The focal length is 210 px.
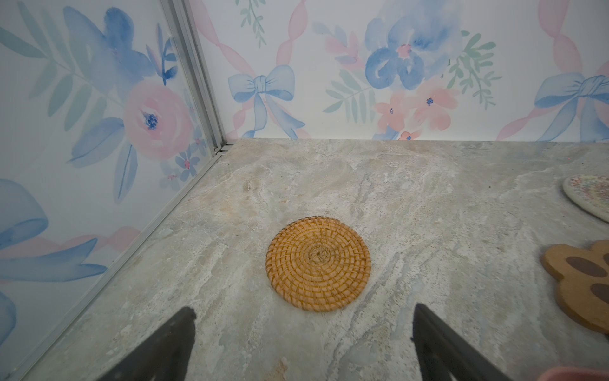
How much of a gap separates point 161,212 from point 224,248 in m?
0.201

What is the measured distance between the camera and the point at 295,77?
0.411 meters

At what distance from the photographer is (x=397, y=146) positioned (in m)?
0.387

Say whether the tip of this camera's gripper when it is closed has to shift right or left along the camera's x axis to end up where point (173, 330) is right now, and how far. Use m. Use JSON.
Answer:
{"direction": "left", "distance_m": 0.048}

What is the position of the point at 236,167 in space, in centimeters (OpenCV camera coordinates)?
(-11.2, -4.2, 37.1)

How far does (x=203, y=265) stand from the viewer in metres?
0.227

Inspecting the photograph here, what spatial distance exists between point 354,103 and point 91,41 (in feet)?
1.288

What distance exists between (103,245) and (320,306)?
0.975ft

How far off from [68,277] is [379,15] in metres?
0.542

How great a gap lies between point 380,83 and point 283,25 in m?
0.198

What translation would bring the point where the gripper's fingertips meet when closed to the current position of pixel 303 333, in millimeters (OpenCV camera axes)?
(2, 54, 76)

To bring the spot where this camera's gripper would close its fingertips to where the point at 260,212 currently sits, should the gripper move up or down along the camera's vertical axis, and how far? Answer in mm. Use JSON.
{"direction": "up", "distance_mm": 27}

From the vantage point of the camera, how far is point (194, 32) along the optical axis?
0.393m

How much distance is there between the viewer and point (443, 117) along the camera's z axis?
403 mm

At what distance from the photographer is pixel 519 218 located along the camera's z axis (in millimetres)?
242

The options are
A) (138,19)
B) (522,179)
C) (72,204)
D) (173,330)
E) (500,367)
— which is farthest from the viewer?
(138,19)

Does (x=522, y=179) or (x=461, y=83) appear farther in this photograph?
(x=461, y=83)

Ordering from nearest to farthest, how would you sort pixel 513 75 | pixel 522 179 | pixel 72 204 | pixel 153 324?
pixel 153 324 → pixel 72 204 → pixel 522 179 → pixel 513 75

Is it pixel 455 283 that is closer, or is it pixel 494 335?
pixel 494 335

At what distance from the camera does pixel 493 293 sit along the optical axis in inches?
7.21

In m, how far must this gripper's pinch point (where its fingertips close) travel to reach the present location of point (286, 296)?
0.102

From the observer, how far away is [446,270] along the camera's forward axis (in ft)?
0.663

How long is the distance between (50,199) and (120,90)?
0.156m

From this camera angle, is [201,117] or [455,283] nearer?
[455,283]

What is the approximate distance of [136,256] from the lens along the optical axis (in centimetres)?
24.2

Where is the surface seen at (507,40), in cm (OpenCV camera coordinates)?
(32.1, -22.2, 33.1)

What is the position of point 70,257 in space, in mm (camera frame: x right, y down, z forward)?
(-269, 69, 249)
